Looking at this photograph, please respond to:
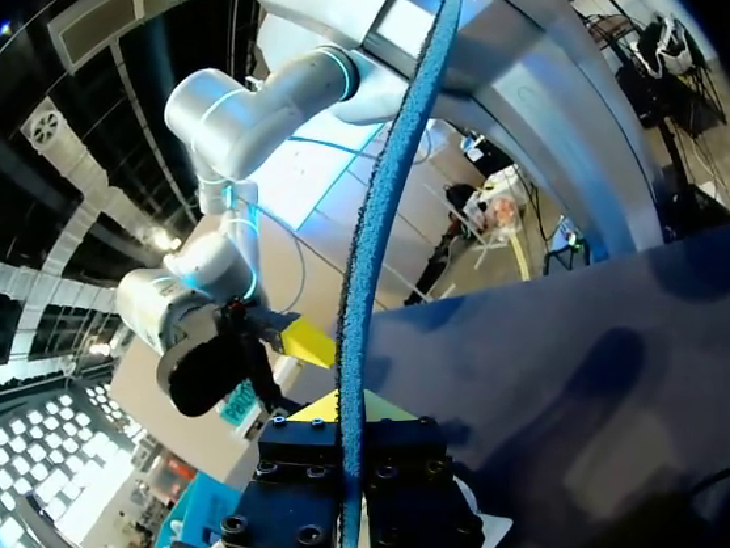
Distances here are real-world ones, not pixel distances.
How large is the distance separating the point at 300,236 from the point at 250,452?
168.9cm

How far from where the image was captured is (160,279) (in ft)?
0.933

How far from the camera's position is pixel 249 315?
20.3 cm

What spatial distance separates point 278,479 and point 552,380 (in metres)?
0.242

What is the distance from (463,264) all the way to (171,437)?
305.7 cm

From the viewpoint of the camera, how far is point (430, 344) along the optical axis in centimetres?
41.8

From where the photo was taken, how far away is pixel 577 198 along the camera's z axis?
43.5 centimetres

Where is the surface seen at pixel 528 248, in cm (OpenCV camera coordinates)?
(107.2, -17.6, 158.4)

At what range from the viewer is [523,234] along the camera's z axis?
67.84 inches

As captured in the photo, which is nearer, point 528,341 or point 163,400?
point 528,341

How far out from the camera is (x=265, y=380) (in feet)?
0.800

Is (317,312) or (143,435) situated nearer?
(317,312)

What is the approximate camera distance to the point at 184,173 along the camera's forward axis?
4645mm

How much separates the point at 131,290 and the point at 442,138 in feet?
9.175

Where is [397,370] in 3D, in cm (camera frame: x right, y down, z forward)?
(5.6, 16.0, 44.2)

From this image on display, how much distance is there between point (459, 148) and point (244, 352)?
9.007 feet

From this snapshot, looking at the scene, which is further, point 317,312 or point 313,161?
point 317,312

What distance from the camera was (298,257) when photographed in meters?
2.126

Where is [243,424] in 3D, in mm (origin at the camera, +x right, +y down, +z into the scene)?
(-771, 952, 1454)

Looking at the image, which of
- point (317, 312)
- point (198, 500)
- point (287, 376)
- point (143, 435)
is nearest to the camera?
point (198, 500)

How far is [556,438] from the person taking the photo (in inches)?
5.97

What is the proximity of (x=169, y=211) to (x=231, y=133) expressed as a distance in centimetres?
636.5

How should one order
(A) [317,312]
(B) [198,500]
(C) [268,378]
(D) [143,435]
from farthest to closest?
1. (D) [143,435]
2. (A) [317,312]
3. (B) [198,500]
4. (C) [268,378]
